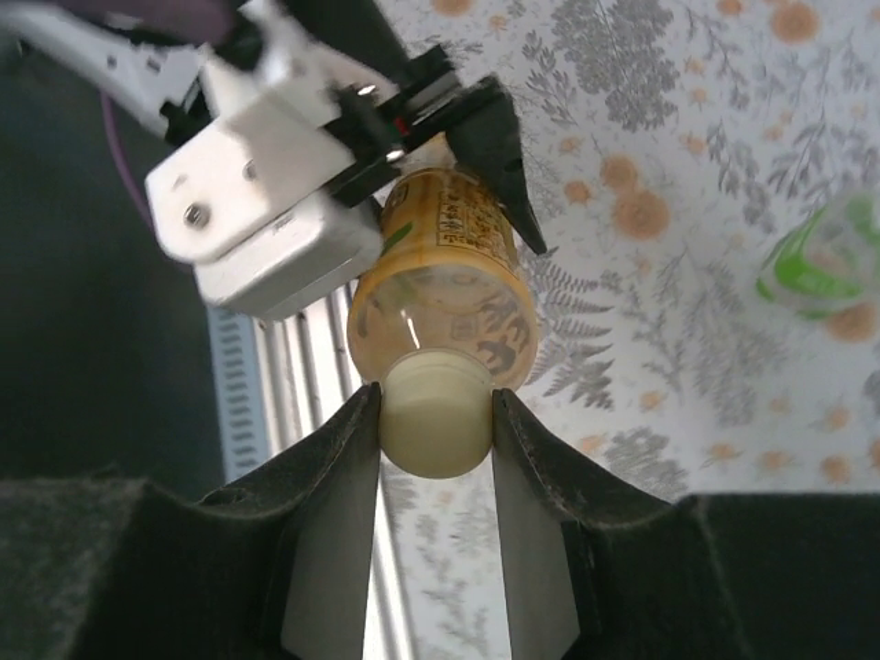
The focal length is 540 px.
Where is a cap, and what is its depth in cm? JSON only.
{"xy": [436, 440], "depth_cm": 13.5}
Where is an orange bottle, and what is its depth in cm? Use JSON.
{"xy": [443, 294], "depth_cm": 16.3}
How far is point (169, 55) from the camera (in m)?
0.344
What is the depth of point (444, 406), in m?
0.131
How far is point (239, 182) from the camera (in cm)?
12.9
